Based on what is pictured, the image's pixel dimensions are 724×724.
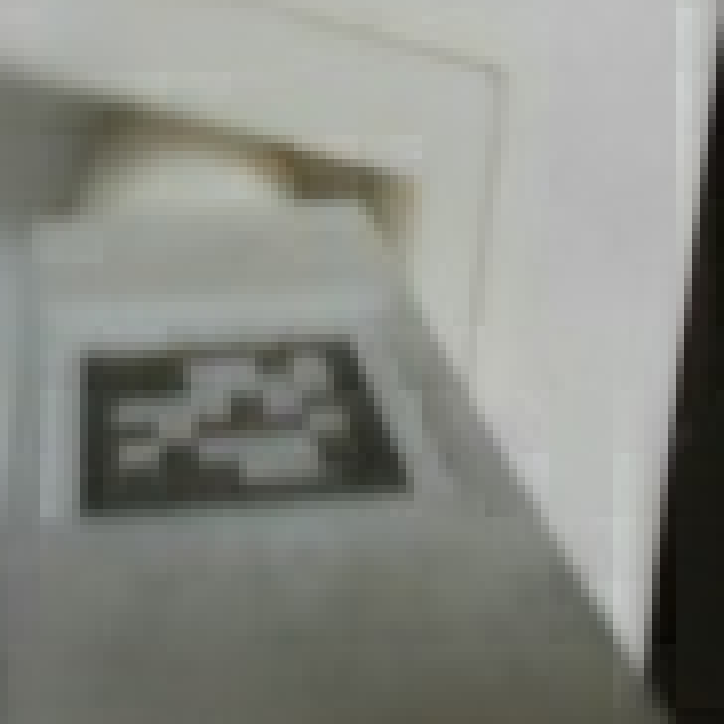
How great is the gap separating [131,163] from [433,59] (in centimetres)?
3.1

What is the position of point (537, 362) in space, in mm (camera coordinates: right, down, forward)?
(17, 0, 132)

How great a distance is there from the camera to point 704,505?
16.9cm

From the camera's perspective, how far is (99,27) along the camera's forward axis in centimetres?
11.9

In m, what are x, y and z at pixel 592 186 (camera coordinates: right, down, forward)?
(0.023, -0.010, 0.130)

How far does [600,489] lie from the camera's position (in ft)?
0.441

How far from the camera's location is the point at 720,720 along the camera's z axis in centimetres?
17.4

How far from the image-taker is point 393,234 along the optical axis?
127 millimetres

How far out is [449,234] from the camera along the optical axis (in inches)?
5.03

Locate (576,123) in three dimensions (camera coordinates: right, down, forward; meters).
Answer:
(0.021, -0.013, 0.129)

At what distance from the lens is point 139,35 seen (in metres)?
0.119

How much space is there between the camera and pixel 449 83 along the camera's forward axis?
0.412 feet

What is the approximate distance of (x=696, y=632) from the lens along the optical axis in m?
0.171

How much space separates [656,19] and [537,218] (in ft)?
0.052
